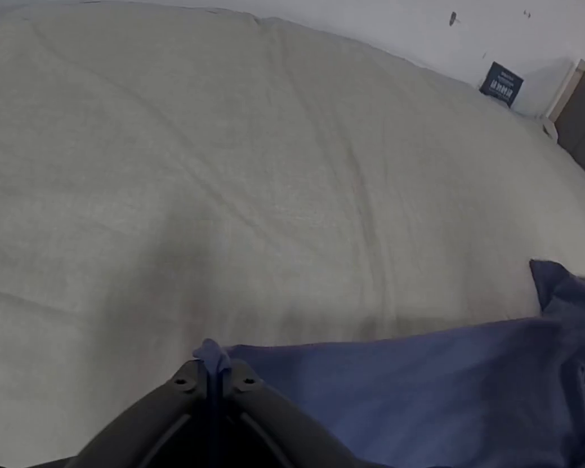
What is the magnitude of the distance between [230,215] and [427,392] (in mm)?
218

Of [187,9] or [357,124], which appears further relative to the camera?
[187,9]

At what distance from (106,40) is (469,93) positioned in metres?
0.954

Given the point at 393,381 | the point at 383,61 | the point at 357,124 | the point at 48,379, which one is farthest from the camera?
the point at 383,61

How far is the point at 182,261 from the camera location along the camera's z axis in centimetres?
23.0

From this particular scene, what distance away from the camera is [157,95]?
34.3cm

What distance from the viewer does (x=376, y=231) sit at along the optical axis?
317mm

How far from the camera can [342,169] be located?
1.177 feet

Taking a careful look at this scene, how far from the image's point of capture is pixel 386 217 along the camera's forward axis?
0.335 meters

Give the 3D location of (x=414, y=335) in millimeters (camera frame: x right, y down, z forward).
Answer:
(104, 82, 252)

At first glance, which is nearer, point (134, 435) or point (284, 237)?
point (134, 435)

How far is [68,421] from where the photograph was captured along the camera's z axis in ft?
0.457

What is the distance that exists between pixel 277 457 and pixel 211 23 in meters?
0.732

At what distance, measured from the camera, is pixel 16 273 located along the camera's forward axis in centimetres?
17.2

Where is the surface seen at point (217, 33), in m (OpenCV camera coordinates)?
(-0.127, -0.392, 0.534)

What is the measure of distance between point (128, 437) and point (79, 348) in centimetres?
14.8

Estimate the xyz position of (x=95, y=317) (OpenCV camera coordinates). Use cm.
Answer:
(-12.9, 5.9, 18.2)

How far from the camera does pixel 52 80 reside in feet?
1.019

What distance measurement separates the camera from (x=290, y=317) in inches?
9.21

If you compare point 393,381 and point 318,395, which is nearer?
point 318,395

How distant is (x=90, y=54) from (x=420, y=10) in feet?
2.889

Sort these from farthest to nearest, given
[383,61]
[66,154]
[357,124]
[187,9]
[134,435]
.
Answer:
[383,61] → [187,9] → [357,124] → [66,154] → [134,435]

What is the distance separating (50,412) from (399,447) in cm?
23.5
